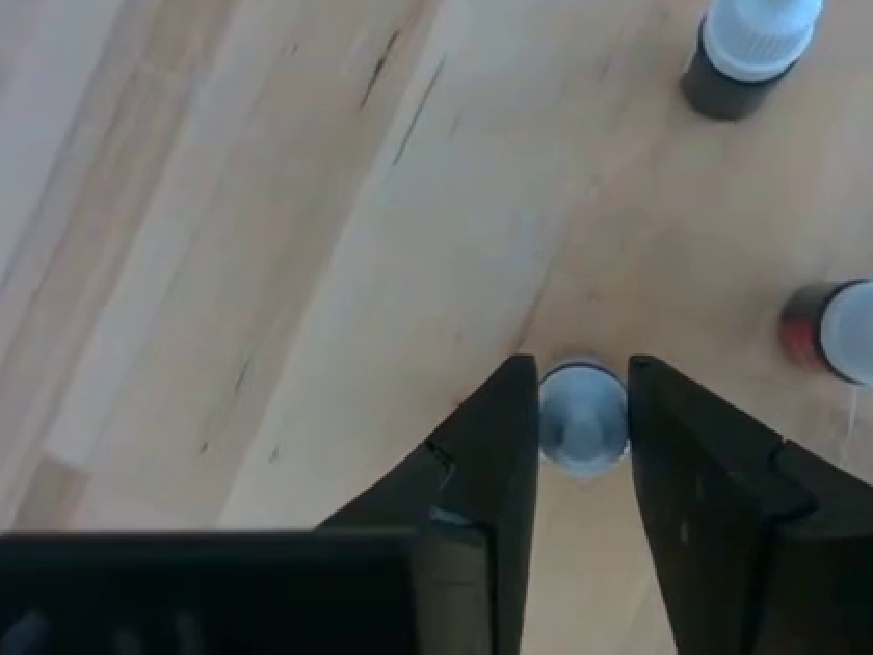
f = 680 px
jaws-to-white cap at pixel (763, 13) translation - 25 millimetres to the right, 57 millimetres up and 16 millimetres forward
